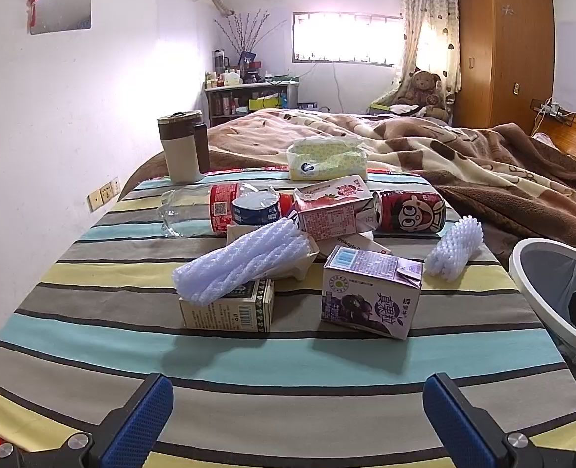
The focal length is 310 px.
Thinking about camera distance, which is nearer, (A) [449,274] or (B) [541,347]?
(B) [541,347]

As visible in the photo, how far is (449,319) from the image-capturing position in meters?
0.22

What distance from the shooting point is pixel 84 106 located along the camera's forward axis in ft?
3.67

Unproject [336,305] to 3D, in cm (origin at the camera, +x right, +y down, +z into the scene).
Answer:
(3.5, 5.2, 21.7)

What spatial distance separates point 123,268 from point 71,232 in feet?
3.81

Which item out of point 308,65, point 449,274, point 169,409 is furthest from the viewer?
point 308,65

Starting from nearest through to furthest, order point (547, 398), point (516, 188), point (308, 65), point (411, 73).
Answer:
1. point (547, 398)
2. point (516, 188)
3. point (411, 73)
4. point (308, 65)

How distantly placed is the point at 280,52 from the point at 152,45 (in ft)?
4.22

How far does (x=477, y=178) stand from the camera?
0.73 m

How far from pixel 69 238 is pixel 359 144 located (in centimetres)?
127.7

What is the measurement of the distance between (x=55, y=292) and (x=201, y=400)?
0.813ft

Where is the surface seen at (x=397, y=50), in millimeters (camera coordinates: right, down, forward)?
(938, -1705, 2274)

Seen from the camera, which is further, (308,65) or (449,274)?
(308,65)

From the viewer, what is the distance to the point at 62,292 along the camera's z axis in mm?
276

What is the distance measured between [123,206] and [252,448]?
467 mm

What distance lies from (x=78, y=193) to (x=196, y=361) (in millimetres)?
1366

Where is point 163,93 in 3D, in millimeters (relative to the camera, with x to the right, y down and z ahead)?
(-817, -965, 1768)

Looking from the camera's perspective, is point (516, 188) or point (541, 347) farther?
point (516, 188)

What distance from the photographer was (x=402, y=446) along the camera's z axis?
133 mm

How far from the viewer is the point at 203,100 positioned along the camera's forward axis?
232.3cm

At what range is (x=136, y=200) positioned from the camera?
501mm

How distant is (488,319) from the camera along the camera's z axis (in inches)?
8.68

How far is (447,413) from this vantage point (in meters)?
0.08
